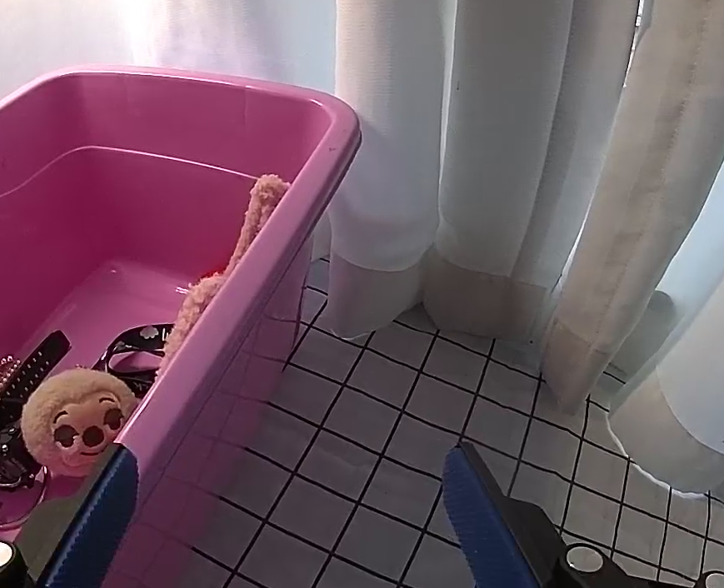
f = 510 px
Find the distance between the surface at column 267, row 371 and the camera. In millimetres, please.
About 314mm.
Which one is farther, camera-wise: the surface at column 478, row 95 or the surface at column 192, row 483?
I'd go with the surface at column 478, row 95.
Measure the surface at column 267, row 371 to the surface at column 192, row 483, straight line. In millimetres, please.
roughly 100mm
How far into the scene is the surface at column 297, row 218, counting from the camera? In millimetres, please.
About 206mm.
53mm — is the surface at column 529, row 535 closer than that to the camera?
no
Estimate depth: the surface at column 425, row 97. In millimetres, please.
The surface at column 425, row 97 sits about 278mm away.
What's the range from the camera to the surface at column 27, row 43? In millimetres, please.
Depth: 335mm.
